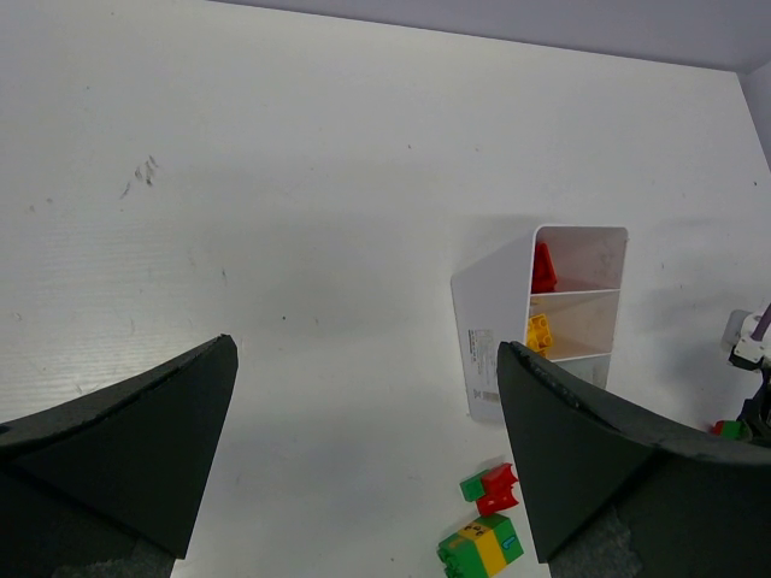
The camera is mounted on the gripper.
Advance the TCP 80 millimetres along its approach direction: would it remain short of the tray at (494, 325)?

yes

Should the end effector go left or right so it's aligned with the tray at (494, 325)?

right

